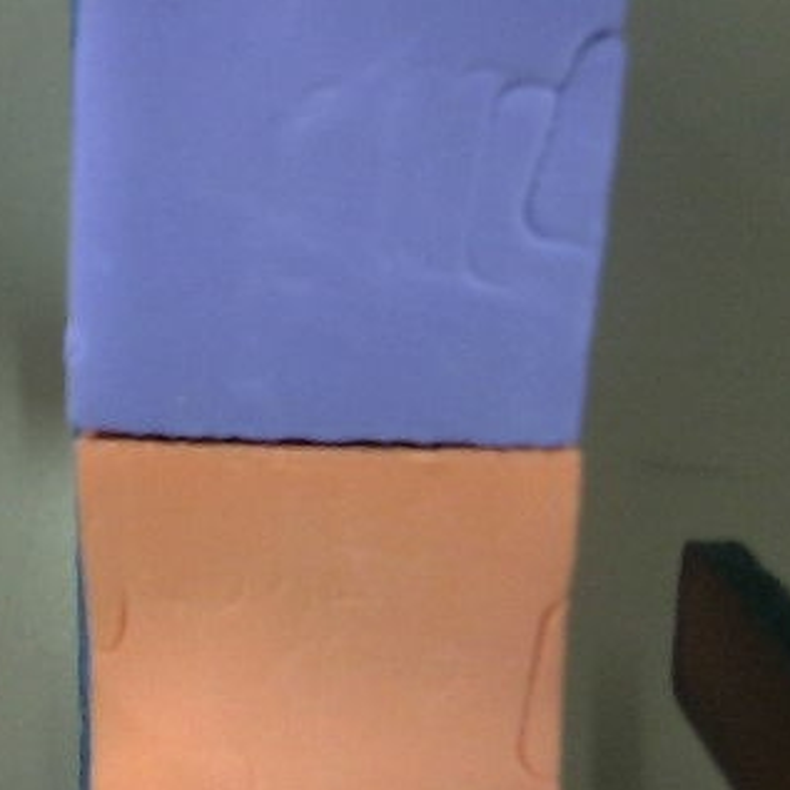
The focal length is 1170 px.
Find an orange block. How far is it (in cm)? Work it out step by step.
Location: (330, 621)
Endpoints: (93, 666), (561, 666)
Apparent size = 561 − 93 = 468 px
Actual size ≈ 5.3 cm
Depth = focal length × actual size / apparent size = 1170 × 5.3 / 468 = 13.2 cm
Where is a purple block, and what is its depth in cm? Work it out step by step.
Location: (347, 115)
Endpoints: (76, 149), (611, 164)
Apparent size = √((611 − 76)² + (164 − 149)²) = 535 px
Actual size ≈ 5.6 cm
Depth = focal length × actual size / apparent size = 1170 × 5.6 / 535 = 12.2 cm
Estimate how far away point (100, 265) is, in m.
0.124
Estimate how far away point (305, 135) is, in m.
0.122
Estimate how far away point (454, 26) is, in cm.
12.1
